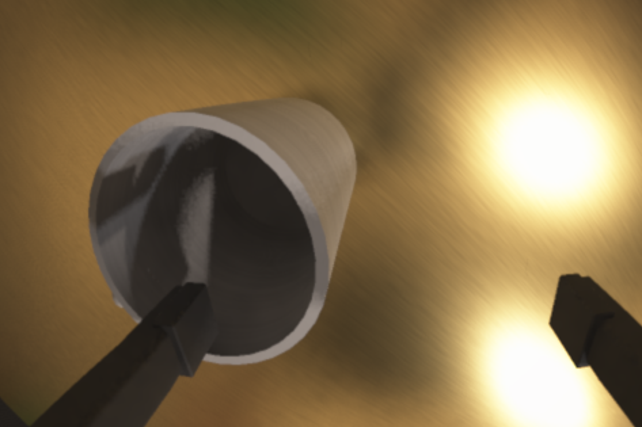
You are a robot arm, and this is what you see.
> Tool tip moves 31 mm along its heading. Still short of the mug afterwards? (Y/N)
Y
> How much must you move, and which ways, to put your fingers on the surface at x=220, y=186?
78 mm left, 10 mm up, 85 mm forward
> The gripper needs to line up with the mug; what side-to-side move does that take?
72 mm left
